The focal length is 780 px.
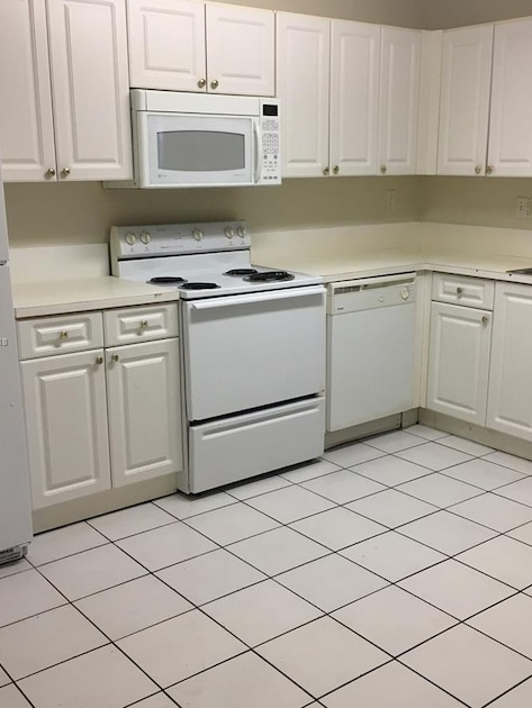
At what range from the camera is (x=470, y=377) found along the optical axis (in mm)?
3886

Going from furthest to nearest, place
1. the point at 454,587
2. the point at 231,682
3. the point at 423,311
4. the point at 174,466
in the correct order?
the point at 423,311 → the point at 174,466 → the point at 454,587 → the point at 231,682

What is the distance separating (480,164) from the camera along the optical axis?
12.9 feet

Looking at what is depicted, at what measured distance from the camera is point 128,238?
351cm

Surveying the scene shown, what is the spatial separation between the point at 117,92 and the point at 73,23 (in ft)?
0.98

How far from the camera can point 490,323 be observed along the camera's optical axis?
3.73m

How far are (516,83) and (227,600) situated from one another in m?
2.72

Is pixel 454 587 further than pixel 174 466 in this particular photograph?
No

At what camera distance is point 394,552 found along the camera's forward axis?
289 cm

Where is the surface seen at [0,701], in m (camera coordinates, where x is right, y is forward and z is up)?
(-0.71, 2.15, -0.94)

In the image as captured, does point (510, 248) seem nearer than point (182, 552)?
No

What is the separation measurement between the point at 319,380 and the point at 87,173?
54.5 inches

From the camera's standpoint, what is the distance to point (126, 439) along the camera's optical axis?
10.4ft

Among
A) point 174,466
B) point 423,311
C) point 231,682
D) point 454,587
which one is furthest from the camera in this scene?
point 423,311

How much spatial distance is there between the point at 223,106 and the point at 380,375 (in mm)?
1513

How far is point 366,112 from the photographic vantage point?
3930mm

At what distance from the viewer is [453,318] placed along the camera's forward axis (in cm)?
392

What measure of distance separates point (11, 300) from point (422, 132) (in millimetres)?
2478

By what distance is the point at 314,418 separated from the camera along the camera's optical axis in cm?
367

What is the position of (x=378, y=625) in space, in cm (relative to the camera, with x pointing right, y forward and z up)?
(35, 244, -85)

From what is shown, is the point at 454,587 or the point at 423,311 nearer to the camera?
the point at 454,587

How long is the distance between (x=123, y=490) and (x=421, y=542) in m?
1.23

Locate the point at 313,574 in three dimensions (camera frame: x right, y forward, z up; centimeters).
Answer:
(17, 275, -77)
